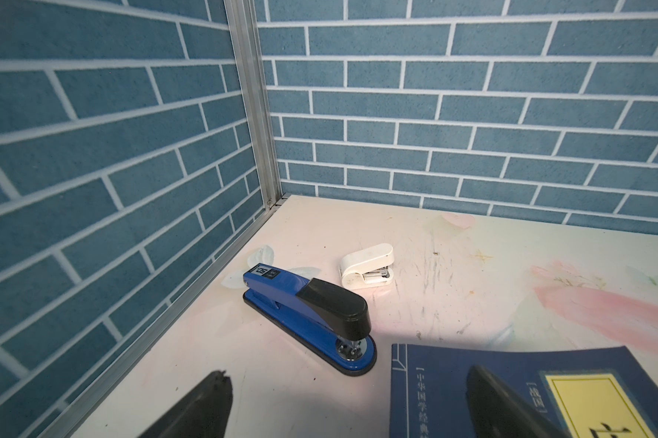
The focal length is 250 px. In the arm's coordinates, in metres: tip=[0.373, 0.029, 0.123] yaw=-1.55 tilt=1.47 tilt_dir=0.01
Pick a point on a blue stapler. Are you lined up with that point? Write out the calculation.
Blue stapler: pixel (308, 312)
Going straight down, the gripper lands: below the picture
Gap right in the picture: about -0.032 m
Gap up in the picture: about 0.095 m
Picture right, in the arm's axes = (cos(yaw), sin(yaw)) = (cos(-1.55), sin(-1.55)) = (0.021, -1.000)
Picture up, in the arm's axes = (-sin(yaw), cos(yaw)) = (1.000, 0.021)
Move = gap right * picture right + gap up * picture up = -0.032 * (0.021, -1.000) + 0.095 * (1.000, 0.021) = (0.094, 0.034) m
Goal = tip + move = (0.373, 0.029) + (0.094, 0.034) = (0.467, 0.063) m
Distance to move = sqrt(0.094^2 + 0.034^2) = 0.100 m
Lined up (within 0.02 m)? 0.100 >= 0.02, so no
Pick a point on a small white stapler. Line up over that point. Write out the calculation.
Small white stapler: pixel (366, 266)
Going straight down, the gripper lands: below the picture
Gap right in the picture: about 0.023 m
Gap up in the picture: about 0.162 m
Picture right, in the arm's axes = (cos(yaw), sin(yaw)) = (cos(-1.55), sin(-1.55)) = (0.021, -1.000)
Picture up, in the arm's axes = (-sin(yaw), cos(yaw)) = (1.000, 0.021)
Move = gap right * picture right + gap up * picture up = 0.023 * (0.021, -1.000) + 0.162 * (1.000, 0.021) = (0.162, -0.020) m
Goal = tip + move = (0.373, 0.029) + (0.162, -0.020) = (0.535, 0.009) m
Distance to move = sqrt(0.162^2 + (-0.020)^2) = 0.163 m
Lined up before the move (within 0.02 m)? 0.163 >= 0.02, so no
